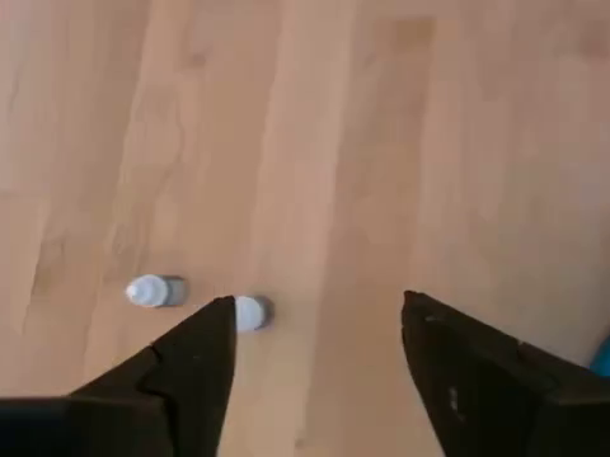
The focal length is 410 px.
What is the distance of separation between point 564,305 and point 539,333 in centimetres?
1.9

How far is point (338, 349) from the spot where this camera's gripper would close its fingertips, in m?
0.13

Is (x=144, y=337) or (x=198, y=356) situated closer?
(x=198, y=356)

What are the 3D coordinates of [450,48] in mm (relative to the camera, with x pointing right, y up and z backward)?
(85, 105, -247)

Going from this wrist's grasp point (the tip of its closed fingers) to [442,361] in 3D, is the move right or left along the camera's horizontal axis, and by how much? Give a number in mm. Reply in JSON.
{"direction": "right", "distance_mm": 25}

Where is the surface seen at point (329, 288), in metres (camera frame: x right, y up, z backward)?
(0.013, -0.034, -0.232)

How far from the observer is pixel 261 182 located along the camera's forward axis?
246 millimetres

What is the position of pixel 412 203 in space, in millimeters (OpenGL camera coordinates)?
(60, 14, -235)

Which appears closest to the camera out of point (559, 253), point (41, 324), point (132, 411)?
point (132, 411)

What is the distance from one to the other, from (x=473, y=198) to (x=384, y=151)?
5.5 cm

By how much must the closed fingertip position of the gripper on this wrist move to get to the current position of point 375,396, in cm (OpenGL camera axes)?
(3.4, -7.0, -11.1)

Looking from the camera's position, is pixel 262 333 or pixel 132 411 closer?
pixel 132 411

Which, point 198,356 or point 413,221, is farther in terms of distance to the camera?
point 413,221

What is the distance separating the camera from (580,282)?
21.9cm

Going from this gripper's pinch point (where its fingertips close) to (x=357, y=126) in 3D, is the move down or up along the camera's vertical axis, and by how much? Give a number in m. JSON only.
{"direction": "up", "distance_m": 0.080}

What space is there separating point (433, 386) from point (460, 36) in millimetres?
225

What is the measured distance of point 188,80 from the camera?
0.862 ft

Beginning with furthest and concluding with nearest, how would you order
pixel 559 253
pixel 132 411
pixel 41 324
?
pixel 41 324, pixel 559 253, pixel 132 411

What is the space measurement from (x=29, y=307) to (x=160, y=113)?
15.0cm

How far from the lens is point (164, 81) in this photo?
26.5 centimetres

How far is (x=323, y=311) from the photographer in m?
0.23

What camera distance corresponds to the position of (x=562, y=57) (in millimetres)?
239

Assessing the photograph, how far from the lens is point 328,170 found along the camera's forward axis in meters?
0.24

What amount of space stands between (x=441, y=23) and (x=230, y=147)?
0.15 m

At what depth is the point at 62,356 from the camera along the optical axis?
0.793ft

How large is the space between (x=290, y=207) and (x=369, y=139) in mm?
61

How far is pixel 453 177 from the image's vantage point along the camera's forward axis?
9.24 inches
